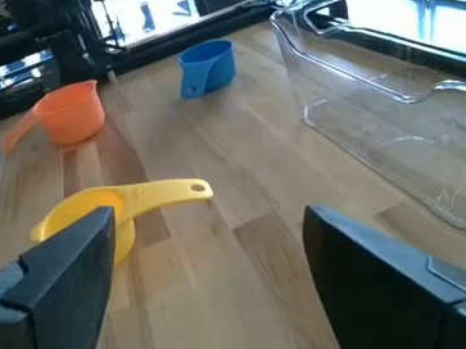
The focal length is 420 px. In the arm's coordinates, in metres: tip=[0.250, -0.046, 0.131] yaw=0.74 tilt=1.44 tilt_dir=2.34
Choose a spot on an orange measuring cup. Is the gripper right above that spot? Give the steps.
Orange measuring cup: pixel (68, 112)
Where the gripper would land: below the picture
Error right in the picture ≈ -0.173 m
Error up in the picture ≈ 0.386 m
Picture right, in the arm's axes = (cos(yaw), sin(yaw)) = (cos(0.74), sin(0.74)) = (0.738, 0.674)
Picture up, in the arm's axes = (-sin(yaw), cos(yaw)) = (-0.674, 0.738)
Move = error right × picture right + error up × picture up = -0.173 × (0.738, 0.674) + 0.386 × (-0.674, 0.738) = (-0.388, 0.168) m
New position = tip + move = (0.250, -0.046) + (-0.388, 0.168) = (-0.138, 0.122) m
Length of the move = √((-0.388)² + 0.168²) = 0.423 m
Lined up (within 0.02 m)? 0.423 ≥ 0.02, so no
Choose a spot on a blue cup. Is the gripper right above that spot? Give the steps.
Blue cup: pixel (208, 59)
Where the gripper would land: below the picture
Error right in the picture ≈ 0.009 m
Error up in the picture ≈ 0.421 m
Picture right, in the arm's axes = (cos(yaw), sin(yaw)) = (cos(0.74), sin(0.74)) = (0.738, 0.674)
Picture up, in the arm's axes = (-sin(yaw), cos(yaw)) = (-0.674, 0.738)
Move = error right × picture right + error up × picture up = 0.009 × (0.738, 0.674) + 0.421 × (-0.674, 0.738) = (-0.277, 0.317) m
New position = tip + move = (0.250, -0.046) + (-0.277, 0.317) = (-0.027, 0.271) m
Length of the move = √((-0.277)² + 0.317²) = 0.421 m
Lined up (within 0.02 m)? 0.421 ≥ 0.02, so no
